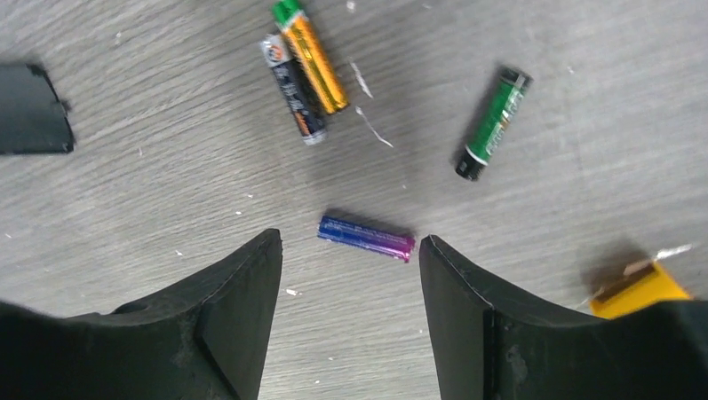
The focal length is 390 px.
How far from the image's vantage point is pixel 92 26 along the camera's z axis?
0.151m

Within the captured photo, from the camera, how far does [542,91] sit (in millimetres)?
140

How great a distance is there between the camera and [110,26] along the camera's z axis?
0.150 m

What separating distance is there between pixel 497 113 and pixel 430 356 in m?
0.138

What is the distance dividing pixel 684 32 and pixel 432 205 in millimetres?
105

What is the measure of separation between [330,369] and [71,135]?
7.08 inches

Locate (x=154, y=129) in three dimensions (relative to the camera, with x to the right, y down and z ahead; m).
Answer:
(-0.088, -0.031, 0.168)

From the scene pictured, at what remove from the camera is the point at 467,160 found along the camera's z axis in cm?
14.7

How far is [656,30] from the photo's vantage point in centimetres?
12.7

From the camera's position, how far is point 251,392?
10.9 centimetres

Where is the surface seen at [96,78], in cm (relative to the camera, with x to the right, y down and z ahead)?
(-10.9, -5.1, 16.1)

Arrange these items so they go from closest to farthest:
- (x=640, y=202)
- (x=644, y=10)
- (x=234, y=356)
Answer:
1. (x=234, y=356)
2. (x=644, y=10)
3. (x=640, y=202)

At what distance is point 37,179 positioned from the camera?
19.0cm

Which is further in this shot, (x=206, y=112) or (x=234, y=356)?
(x=206, y=112)

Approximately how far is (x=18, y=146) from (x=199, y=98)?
0.317ft

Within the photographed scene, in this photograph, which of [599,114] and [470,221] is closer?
[599,114]

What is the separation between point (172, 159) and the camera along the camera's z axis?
0.174 metres

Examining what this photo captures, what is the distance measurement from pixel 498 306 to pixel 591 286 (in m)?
0.128

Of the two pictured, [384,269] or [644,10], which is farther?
[384,269]

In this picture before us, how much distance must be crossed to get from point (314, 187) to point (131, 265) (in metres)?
0.116

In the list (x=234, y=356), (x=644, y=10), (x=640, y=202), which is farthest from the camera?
(x=640, y=202)

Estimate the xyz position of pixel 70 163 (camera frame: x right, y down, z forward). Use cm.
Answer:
(-13.5, -1.7, 18.3)

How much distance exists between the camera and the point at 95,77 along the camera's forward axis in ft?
0.528
